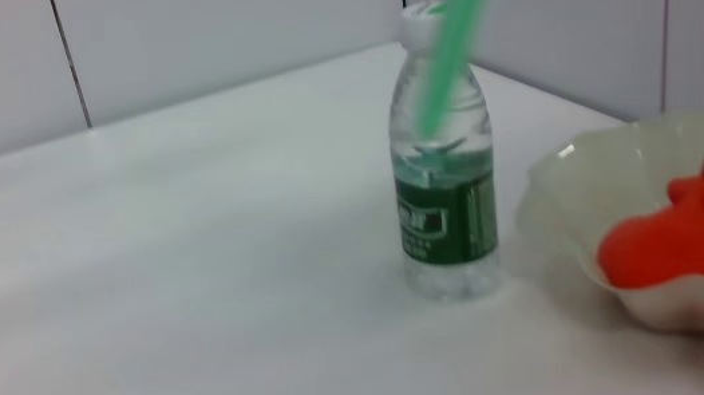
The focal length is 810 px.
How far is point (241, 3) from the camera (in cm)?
91.1
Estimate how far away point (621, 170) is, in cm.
54.5
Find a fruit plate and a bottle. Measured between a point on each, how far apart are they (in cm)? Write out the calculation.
Fruit plate: pixel (604, 180), depth ≈ 54.0 cm
Bottle: pixel (443, 173), depth ≈ 46.3 cm
Offset in the image plane ≈ 12.1 cm
Depth offset = 54.0 - 46.3 = 7.7 cm
Straight-line distance = √(offset in the image plane² + depth offset²) = √(12.1² + 7.7²) = 14.3 cm
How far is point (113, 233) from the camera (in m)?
0.658
